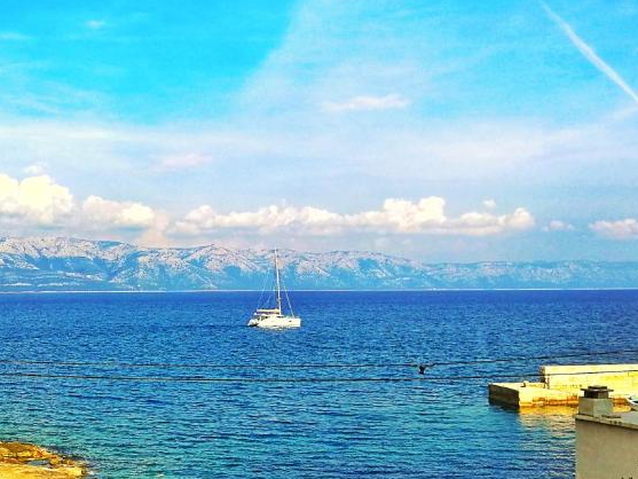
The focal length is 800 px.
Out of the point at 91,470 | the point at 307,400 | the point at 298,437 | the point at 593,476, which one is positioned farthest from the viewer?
the point at 307,400

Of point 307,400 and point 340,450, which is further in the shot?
point 307,400

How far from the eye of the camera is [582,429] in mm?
27861

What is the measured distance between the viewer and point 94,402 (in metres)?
75.1

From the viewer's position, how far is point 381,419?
67.2 metres

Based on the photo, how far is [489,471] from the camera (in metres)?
51.2

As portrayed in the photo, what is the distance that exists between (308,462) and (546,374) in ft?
121

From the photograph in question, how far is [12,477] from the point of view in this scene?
1725 inches

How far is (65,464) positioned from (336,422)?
23.9 m

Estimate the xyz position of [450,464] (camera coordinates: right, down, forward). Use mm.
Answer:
(8356, 14556, 52647)

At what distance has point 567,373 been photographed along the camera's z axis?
82.7 meters

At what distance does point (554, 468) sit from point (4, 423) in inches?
1691

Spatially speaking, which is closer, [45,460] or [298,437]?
[45,460]

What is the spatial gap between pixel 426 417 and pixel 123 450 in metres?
26.4

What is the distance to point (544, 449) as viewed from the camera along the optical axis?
58.2m

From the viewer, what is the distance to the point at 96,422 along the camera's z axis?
2586 inches

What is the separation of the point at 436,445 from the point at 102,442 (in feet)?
80.0

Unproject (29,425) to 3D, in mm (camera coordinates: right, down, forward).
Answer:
(-24008, 15489, 63827)

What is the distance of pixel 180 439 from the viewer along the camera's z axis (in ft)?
193

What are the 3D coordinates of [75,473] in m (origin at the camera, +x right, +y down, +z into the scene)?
(-14.87, 14.34, 47.20)

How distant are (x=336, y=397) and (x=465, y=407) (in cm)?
1231

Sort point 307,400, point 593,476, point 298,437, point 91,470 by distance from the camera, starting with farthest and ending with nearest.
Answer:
point 307,400
point 298,437
point 91,470
point 593,476
